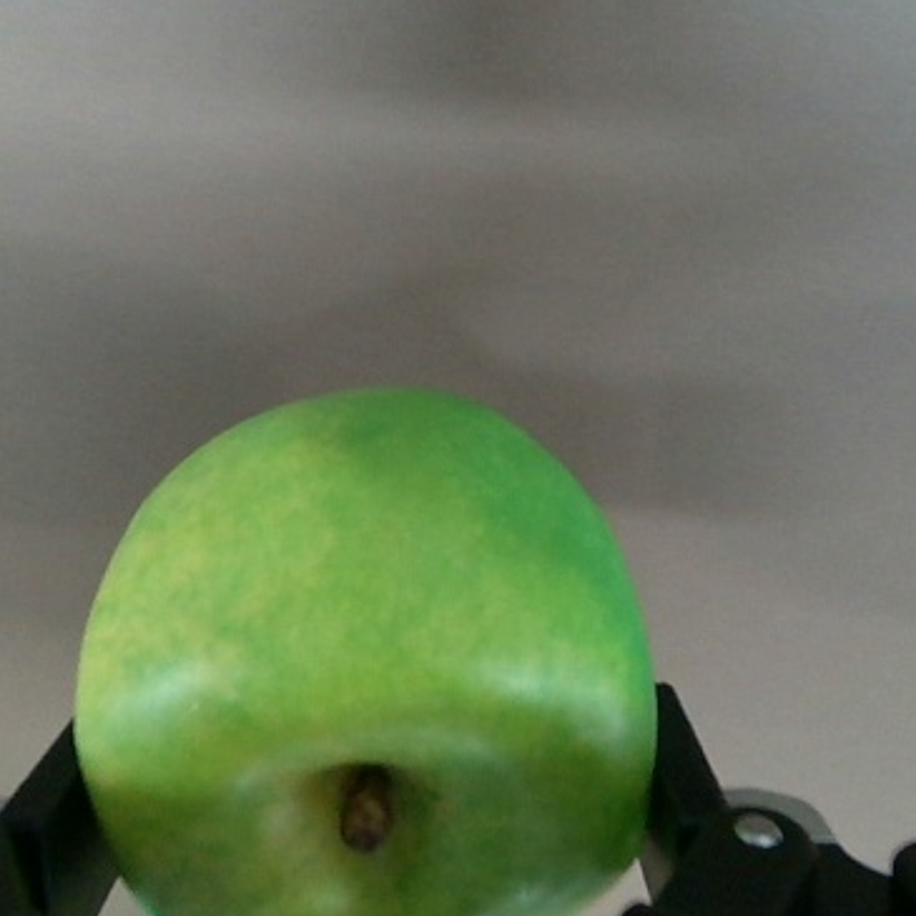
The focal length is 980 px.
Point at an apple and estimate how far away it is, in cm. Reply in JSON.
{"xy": [367, 708], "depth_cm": 10.5}
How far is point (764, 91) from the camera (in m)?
0.20
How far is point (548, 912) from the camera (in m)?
0.12
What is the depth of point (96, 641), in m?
0.12
